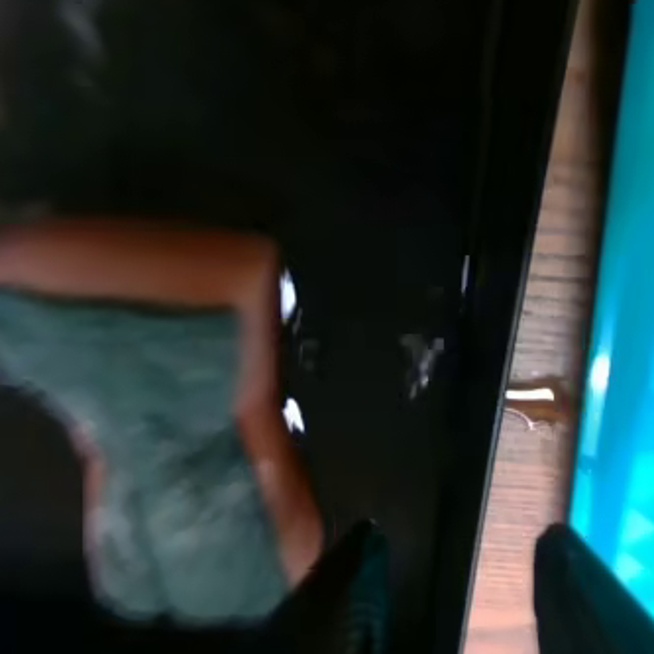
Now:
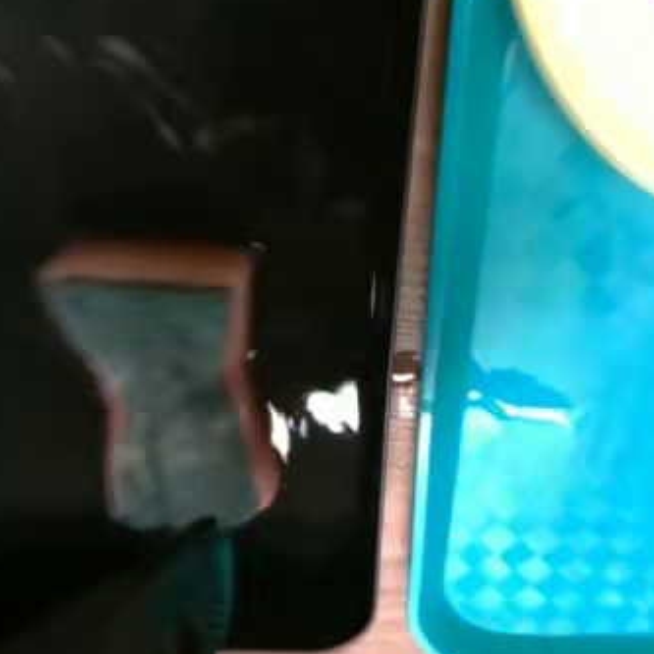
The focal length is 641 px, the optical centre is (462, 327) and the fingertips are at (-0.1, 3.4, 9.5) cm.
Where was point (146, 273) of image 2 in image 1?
[108, 284]
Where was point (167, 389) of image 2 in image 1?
[150, 448]
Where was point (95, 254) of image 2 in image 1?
[35, 247]
